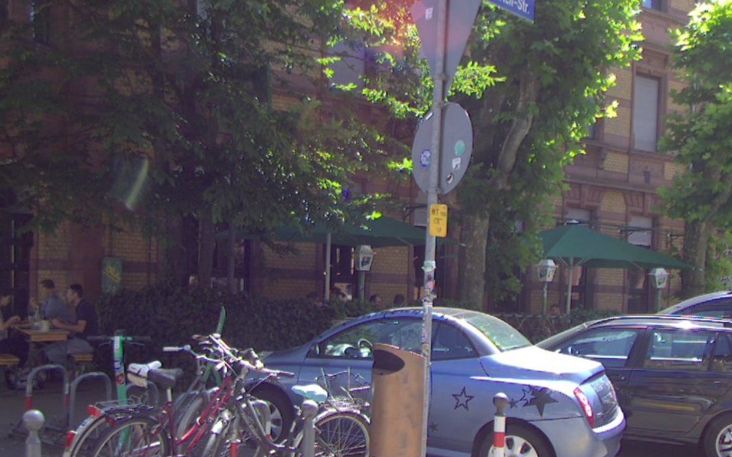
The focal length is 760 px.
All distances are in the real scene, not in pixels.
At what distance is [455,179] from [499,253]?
951cm

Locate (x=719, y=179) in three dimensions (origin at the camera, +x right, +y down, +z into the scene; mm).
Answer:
(7127, -899, 16320)

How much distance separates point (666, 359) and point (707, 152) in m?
8.22

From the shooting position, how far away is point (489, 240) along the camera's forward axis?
14514 mm

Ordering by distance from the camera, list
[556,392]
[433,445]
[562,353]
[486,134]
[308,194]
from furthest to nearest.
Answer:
[308,194]
[562,353]
[556,392]
[486,134]
[433,445]

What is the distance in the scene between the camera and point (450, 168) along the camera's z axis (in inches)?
215

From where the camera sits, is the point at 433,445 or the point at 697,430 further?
the point at 697,430

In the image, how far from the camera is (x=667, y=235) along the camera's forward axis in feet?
72.6

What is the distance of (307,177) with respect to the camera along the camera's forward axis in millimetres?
10312

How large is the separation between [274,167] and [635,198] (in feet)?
44.9

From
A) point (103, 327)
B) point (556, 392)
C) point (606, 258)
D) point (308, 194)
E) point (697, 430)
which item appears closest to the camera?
point (556, 392)

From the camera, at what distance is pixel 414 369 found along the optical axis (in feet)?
16.0

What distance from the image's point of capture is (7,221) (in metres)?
12.2

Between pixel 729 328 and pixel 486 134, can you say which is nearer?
pixel 486 134

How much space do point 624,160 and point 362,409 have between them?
17429 mm

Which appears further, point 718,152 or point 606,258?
point 606,258

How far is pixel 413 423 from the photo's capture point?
15.8ft

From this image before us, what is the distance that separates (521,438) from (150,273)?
32.6ft

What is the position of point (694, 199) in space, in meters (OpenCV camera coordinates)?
(6.93, -0.53, 17.00)

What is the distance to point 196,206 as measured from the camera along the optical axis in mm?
9353

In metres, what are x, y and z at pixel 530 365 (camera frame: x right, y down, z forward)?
(1.38, 1.12, 6.45)

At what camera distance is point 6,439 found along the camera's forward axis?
640cm

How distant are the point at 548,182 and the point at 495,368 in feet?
24.9
